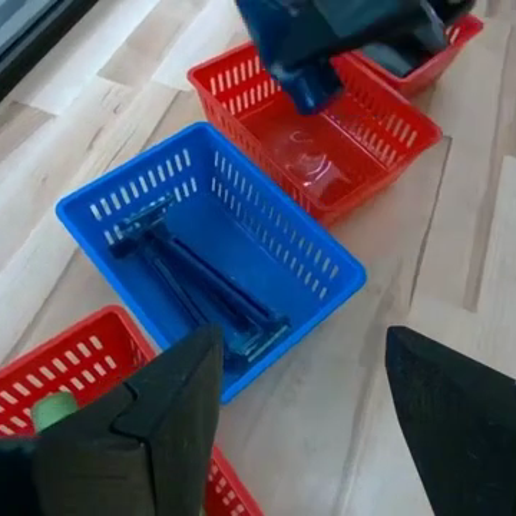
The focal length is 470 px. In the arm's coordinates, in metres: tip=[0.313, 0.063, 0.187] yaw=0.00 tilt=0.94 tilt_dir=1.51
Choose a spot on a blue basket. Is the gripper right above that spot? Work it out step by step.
Blue basket: pixel (311, 258)
Where the gripper would land: (260, 475)
Error right in the picture ~ 0.030 m
Error up in the picture ~ 0.121 m
Picture right, in the arm's axes = (cos(yaw), sin(yaw)) = (cos(0.00), sin(0.00)) = (1.000, 0.000)
Picture up, in the arm's axes = (-sin(yaw), cos(yaw)) = (0.000, 1.000)
Move = error right * picture right + error up * picture up = 0.030 * (1.000, 0.000) + 0.121 * (0.000, 1.000) = (0.030, 0.121) m
New position = tip + move = (0.313, 0.063) + (0.030, 0.121) = (0.343, 0.184) m
Length of the move = sqrt(0.030**2 + 0.121**2) = 0.125 m
Lined up (within 0.02 m)? 0.125 >= 0.02, so no
